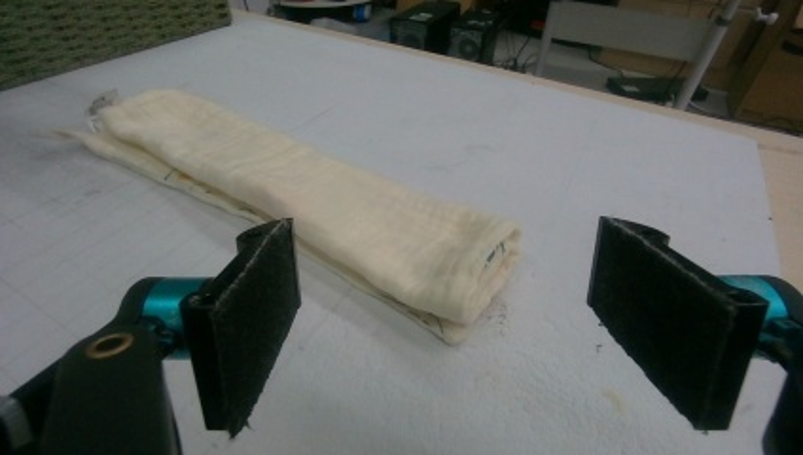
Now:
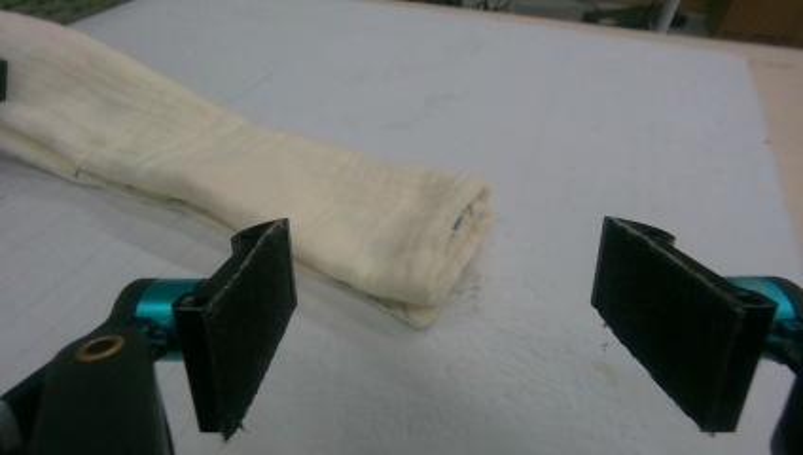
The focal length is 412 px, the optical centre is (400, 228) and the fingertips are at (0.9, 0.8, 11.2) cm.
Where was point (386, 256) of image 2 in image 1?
[427, 276]
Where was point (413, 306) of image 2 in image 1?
[448, 322]
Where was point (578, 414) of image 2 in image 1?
[586, 431]
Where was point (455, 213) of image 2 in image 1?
[489, 247]
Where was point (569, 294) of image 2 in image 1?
[583, 330]
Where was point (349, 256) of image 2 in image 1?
[395, 273]
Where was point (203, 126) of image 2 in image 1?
[280, 148]
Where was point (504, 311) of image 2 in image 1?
[526, 338]
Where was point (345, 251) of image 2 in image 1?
[392, 268]
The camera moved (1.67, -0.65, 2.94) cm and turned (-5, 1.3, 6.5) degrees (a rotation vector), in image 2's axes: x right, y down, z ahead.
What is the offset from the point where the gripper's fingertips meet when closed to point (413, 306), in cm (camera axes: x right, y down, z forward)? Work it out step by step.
Match in image 1: (448, 322)
Lens distortion: small
Corrected for the turn = (448, 322) rotated by (5, -1.3, -6.5) degrees = (446, 279)
Parallax in x = 446 - 413 = 33 px
Pixels from centre = 446 - 400 = 46 px
Depth = (focal length * move right - pixels from centre * move ahead) / parallax = (412 * 1.67 - 46 * 2.94) / 33 = (688.04 - 135.24) / 33 = 552.8 / 33 = 16.8 cm
Right of the camera = (x - centre x) * depth / focal length = (413 - 400) * 16.8 / 412 = 0.5 cm
Down from the camera = (y - centre y) * depth / focal length = (306 - 228) * 16.8 / 412 = 3.2 cm
Offset = (right, down, depth) - fingertips = (0.5, 3.2, 16.8) - (0.9, 0.8, 11.2) = (-0.4, 2.4, 5.6) cm
Between the fingers? no
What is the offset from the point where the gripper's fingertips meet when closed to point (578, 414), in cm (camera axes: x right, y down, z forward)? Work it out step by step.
Match in image 1: (586, 431)
Lens distortion: small
Corrected for the turn = (586, 431) rotated by (5, -1.3, -6.5) degrees = (587, 366)
Parallax in y = 366 - 414 = -48 px
Pixels from centre = 366 - 228 = 138 px
Depth = (focal length * move down - pixels from centre * move ahead) / parallax = (412 * (-0.65) - 138 * 2.94) / (-48) = (-267.8 - 405.72) / (-48) = -673.52 / (-48) = 14.0 cm
Right of the camera = (x - centre x) * depth / focal length = (578 - 400) * 14.0 / 412 = 6.0 cm
Down from the camera = (y - centre y) * depth / focal length = (414 - 228) * 14.0 / 412 = 6.3 cm
Offset = (right, down, depth) - fingertips = (6.0, 6.3, 14.0) - (0.9, 0.8, 11.2) = (5.1, 5.5, 2.8) cm
Between the fingers? no
